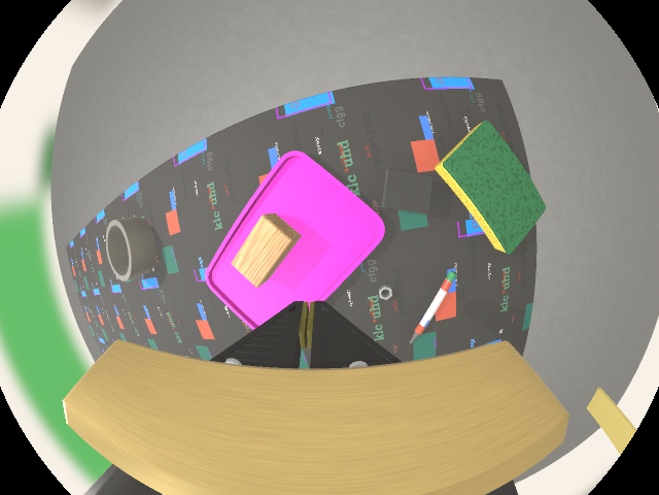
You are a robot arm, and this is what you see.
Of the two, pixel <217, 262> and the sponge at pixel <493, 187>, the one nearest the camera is the sponge at pixel <493, 187>.
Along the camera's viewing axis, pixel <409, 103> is 180 mm out.
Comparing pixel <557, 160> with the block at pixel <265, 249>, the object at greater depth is pixel <557, 160>.
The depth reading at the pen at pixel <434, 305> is 206 mm.
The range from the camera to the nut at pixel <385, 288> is 212 mm.
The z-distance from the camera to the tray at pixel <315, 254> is 221 mm.
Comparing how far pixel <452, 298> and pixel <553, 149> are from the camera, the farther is pixel <553, 149>.
